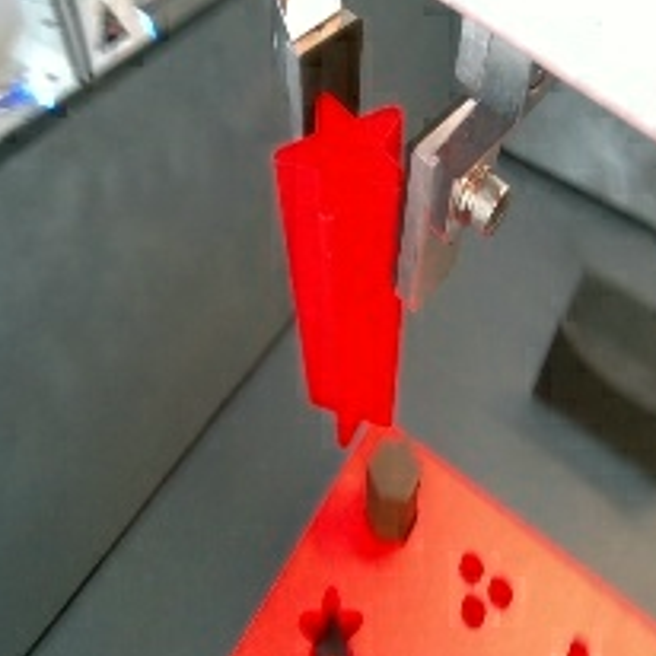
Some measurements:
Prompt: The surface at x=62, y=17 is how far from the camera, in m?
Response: 0.500 m

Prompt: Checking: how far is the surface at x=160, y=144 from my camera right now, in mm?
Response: 409 mm

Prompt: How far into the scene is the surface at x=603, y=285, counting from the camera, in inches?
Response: 17.7 in

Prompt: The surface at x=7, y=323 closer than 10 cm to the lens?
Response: no

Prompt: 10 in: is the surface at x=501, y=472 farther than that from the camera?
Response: yes

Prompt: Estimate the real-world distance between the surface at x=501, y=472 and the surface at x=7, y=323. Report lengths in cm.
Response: 37.5 cm

